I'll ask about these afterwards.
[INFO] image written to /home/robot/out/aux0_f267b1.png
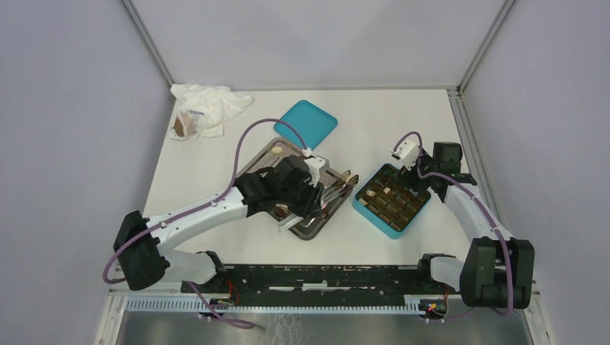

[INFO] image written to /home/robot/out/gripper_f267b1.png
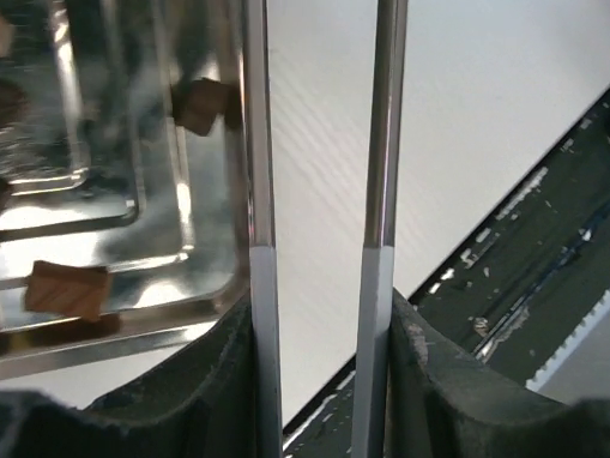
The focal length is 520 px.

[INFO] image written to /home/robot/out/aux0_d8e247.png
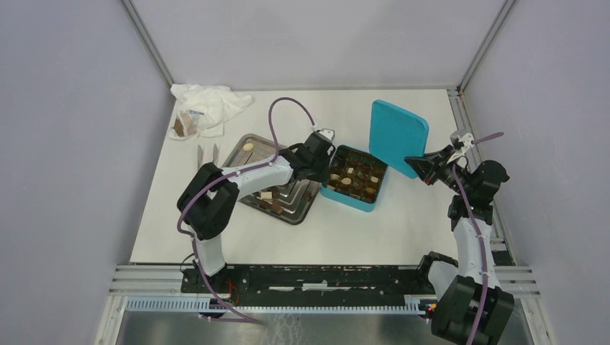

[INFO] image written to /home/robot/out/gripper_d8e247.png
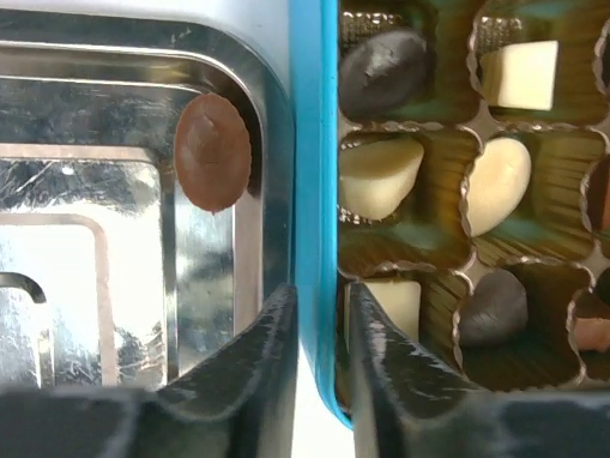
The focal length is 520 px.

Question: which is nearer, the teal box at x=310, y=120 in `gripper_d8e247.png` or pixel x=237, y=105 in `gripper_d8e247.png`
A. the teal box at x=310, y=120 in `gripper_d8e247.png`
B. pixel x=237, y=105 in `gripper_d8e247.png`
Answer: A

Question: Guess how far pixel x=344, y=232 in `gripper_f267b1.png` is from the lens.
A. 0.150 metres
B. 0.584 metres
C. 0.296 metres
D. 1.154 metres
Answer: C

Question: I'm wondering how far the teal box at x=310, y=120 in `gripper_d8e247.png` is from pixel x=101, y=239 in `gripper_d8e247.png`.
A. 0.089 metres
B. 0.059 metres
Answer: A

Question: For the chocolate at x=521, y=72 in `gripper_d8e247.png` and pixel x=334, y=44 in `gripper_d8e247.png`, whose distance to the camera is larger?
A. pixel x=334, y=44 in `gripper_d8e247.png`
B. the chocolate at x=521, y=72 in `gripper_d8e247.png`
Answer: B

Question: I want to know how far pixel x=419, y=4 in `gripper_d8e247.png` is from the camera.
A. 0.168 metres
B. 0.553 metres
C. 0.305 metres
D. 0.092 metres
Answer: A

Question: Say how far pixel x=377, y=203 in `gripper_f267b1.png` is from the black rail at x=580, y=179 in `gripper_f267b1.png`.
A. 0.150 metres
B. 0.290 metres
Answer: B

